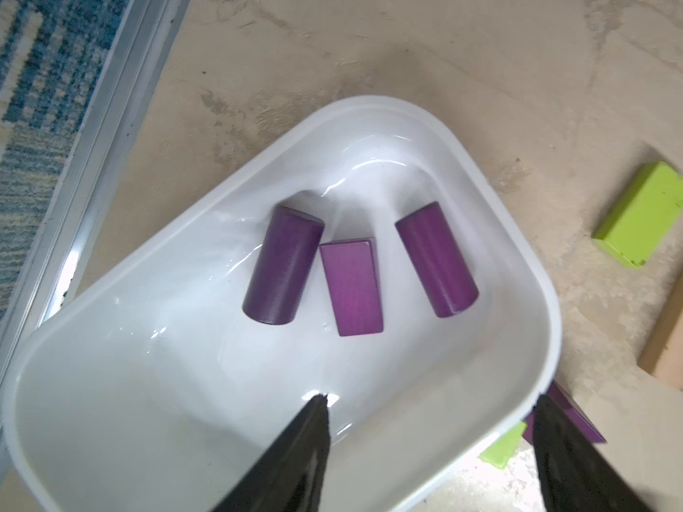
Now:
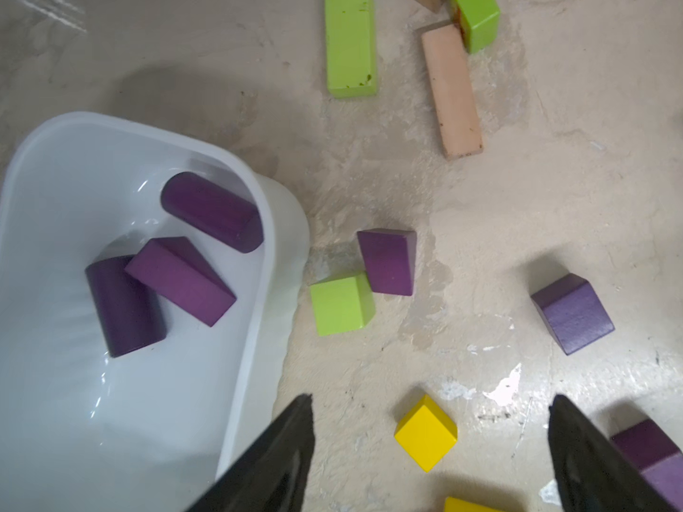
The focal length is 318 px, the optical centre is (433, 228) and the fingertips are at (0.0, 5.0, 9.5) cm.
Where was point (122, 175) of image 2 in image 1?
[370, 141]
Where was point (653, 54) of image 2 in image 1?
out of view
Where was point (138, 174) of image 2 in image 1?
[377, 147]
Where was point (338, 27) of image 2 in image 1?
[650, 201]
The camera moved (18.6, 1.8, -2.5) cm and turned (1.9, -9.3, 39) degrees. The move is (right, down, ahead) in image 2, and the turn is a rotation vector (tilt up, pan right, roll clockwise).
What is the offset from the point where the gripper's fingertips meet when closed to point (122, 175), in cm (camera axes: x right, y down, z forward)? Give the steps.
In image 1: (370, 141)
Lens distortion: small
Without the rotation = (370, 141) rotated by (-1.9, 9.3, -39) degrees = (383, 194)
Disparity in x = 383 - 122 = 261 px
Pixels from centre = 383 - 433 = -50 px
Depth = (focal length * move right - pixels from centre * move ahead) / disparity = (318 * 18.6 - (-50) * (-2.5)) / 261 = (5914.8 - 125) / 261 = 5789.8 / 261 = 22.2 cm
Right of the camera ~ -21.7 cm
Down from the camera ~ -3.5 cm
Offset = (right, down, depth) - fingertips = (-21.7, -3.5, 22.2) - (0.0, 5.0, 9.5) = (-21.7, -8.5, 12.7) cm
Between the fingers? no
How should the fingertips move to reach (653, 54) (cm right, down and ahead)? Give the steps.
In image 1: out of view, so can't triangulate
Depth ~ 19.8 cm
Right of the camera ~ 13.8 cm
Down from the camera ~ -10.2 cm
Offset = (right, down, depth) - fingertips = (13.8, -10.2, 19.8) - (0.0, 5.0, 9.5) = (13.8, -15.2, 10.3) cm
Between the fingers? no
